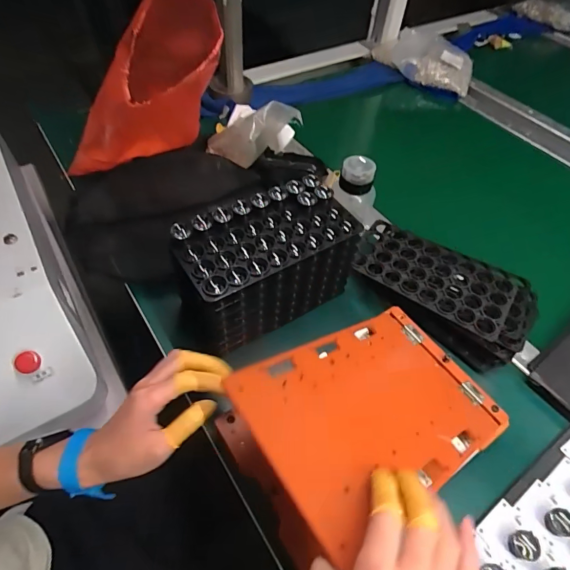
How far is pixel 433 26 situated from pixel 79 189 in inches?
41.94

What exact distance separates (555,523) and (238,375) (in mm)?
323

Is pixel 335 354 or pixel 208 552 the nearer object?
pixel 335 354

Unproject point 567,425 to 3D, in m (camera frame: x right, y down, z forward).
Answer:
(0.306, 0.152, 0.425)

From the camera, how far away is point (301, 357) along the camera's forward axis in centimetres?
36.3

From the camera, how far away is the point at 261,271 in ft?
1.273

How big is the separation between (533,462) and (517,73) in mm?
1073

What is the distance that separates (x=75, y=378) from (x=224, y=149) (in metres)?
0.414

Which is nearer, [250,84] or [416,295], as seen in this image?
[416,295]

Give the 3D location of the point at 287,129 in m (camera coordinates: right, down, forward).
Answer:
(0.005, -0.260, 0.656)

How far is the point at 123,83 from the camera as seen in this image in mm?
448

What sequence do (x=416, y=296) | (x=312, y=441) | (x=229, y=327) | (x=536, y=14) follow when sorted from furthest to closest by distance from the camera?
(x=536, y=14), (x=416, y=296), (x=229, y=327), (x=312, y=441)

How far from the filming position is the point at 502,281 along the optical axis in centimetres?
48.7

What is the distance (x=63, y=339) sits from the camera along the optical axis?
548 millimetres

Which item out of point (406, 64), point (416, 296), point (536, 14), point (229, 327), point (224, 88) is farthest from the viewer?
point (536, 14)

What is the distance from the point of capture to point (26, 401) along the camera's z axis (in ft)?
1.706

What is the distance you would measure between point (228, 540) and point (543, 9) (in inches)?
59.60

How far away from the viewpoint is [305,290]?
0.467 metres

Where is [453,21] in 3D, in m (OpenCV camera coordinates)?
(0.478, -0.745, 1.108)

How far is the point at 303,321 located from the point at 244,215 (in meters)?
0.185

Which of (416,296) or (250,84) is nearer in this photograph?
(416,296)

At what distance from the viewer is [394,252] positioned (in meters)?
0.510

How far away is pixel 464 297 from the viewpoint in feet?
1.537
